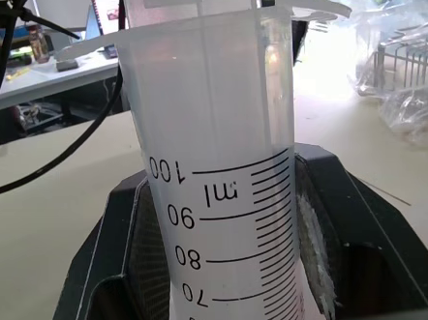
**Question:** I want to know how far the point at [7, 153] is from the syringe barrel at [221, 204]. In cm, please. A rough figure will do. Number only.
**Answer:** 57

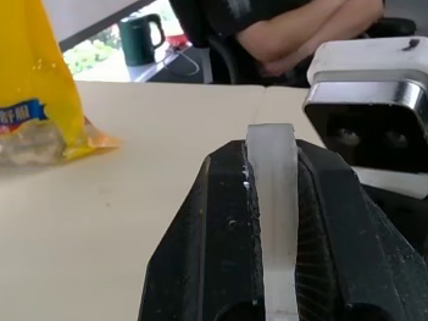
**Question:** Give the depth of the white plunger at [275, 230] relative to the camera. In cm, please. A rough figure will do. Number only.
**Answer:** 9

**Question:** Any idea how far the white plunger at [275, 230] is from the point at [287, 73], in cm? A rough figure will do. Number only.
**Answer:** 103

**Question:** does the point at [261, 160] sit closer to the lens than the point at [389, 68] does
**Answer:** yes

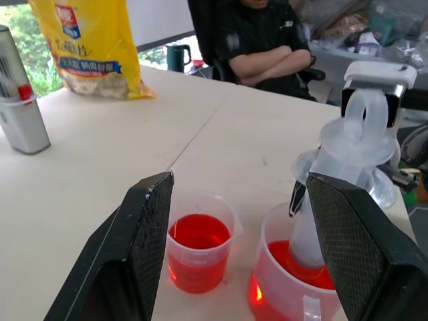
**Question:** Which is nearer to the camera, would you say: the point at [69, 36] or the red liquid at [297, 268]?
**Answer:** red liquid at [297, 268]

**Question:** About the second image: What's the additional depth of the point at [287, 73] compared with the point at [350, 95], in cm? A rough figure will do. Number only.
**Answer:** 93

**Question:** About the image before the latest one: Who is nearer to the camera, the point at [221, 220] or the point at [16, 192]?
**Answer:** point at [221, 220]

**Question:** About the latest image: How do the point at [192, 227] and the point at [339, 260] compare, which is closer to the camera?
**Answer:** point at [339, 260]

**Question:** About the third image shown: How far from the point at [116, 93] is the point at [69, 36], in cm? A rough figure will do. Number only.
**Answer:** 14

